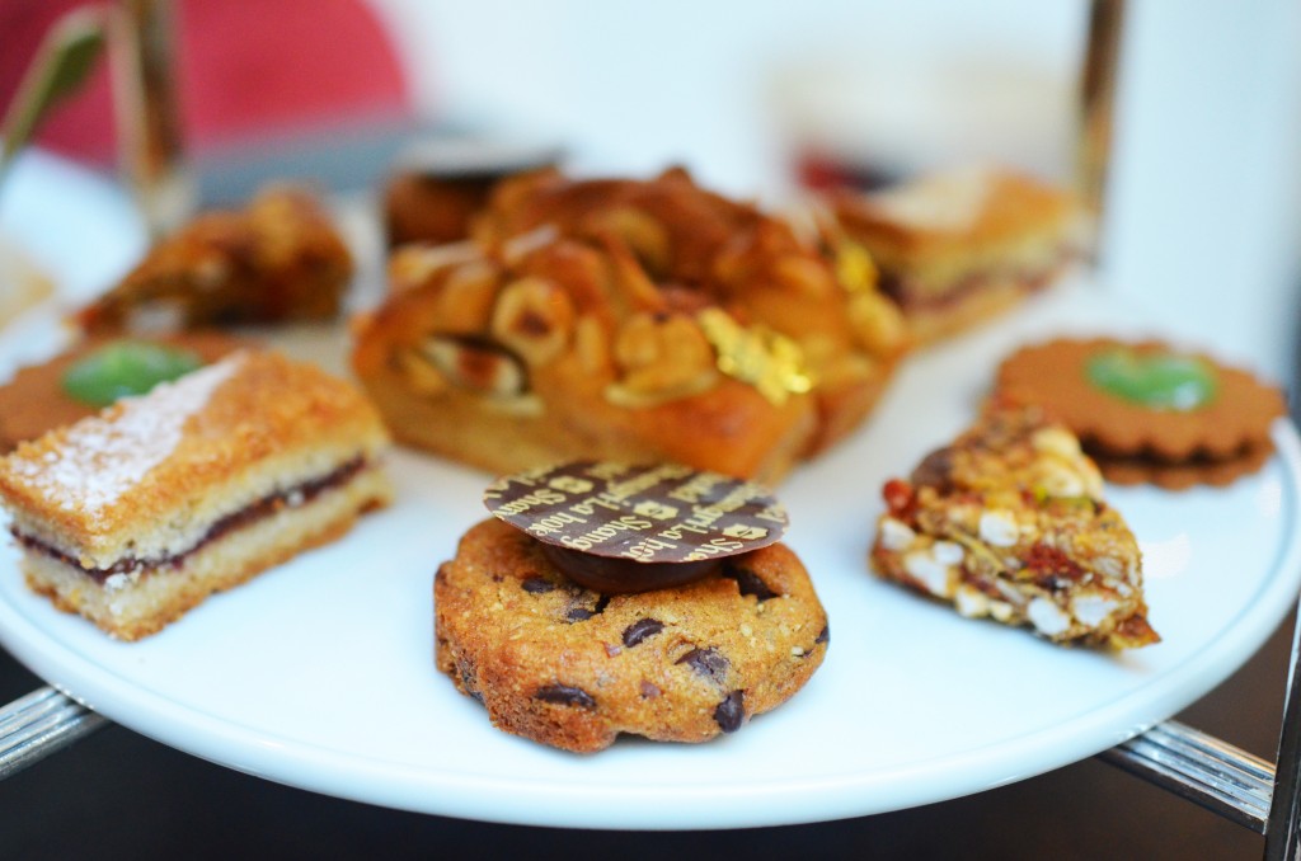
| larger in reality the nut topped tart near (x=626, y=333) or the round chocolate disc near (x=638, y=521) | nut topped tart |
| larger camera distance the nut topped tart near (x=626, y=333) or the round chocolate disc near (x=638, y=521) | nut topped tart |
| real length of the brown pastry slice near (x=233, y=269) (metres) | 0.05 |
| the brown pastry slice near (x=233, y=269) / the nut topped tart near (x=626, y=333) distance (metres) | 0.09 |
